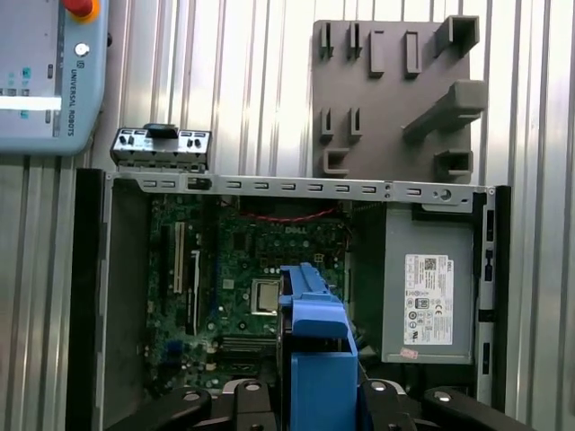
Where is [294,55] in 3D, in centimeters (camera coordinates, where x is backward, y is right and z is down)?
(-46.7, 0.8, -21.8)

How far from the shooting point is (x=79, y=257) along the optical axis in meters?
0.283

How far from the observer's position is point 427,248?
306mm

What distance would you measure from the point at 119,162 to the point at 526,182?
0.499 meters

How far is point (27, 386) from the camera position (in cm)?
45.1

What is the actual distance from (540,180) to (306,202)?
0.367 m

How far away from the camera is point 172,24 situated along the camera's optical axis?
1.522 ft

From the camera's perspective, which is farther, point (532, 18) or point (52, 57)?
point (532, 18)

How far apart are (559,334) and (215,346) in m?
0.450

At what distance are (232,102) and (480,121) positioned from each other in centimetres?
33.1

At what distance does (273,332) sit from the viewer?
43.8 centimetres

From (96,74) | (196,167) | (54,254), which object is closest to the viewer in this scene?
(196,167)

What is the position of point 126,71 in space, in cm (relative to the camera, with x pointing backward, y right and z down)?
(-46.6, -21.4, -19.7)

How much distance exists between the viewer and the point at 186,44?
1.521 feet

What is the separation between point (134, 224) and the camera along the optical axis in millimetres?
394

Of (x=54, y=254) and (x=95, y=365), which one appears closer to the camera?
(x=95, y=365)

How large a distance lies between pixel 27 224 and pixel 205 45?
1.076 ft

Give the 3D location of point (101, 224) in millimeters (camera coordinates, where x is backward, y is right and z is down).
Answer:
(-289, -152, 3)

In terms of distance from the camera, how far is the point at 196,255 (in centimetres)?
37.5

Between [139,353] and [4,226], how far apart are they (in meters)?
0.243

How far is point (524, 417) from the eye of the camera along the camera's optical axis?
0.464m

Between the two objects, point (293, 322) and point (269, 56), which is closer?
point (293, 322)

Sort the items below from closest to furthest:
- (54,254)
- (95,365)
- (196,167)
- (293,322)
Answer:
(293,322) < (95,365) < (196,167) < (54,254)
